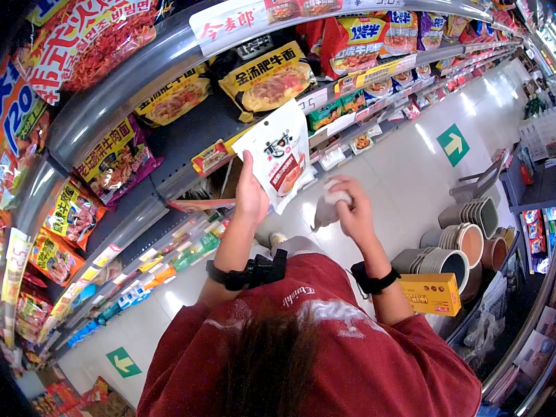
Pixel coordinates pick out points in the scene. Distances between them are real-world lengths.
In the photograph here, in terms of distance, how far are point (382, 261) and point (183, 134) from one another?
0.432 metres

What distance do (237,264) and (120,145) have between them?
0.294 metres

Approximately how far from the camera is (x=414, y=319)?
284 mm

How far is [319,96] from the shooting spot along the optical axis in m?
0.382

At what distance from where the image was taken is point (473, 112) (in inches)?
53.17

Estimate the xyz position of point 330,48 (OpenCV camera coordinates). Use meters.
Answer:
(0.090, -0.289, 0.297)

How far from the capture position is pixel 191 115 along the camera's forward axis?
35.6 centimetres

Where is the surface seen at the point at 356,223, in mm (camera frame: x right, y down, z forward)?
(133, 26, 348)

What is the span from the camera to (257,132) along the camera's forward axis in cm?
30.6

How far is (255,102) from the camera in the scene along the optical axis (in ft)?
1.073

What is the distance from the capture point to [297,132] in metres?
0.336

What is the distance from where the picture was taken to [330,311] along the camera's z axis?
235mm

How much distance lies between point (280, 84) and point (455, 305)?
1.041 m

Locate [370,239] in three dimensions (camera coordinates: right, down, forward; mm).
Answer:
(161, 55, 347)

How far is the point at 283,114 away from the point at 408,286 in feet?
3.302

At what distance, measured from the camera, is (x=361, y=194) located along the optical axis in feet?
1.126

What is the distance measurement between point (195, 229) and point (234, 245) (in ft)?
1.932
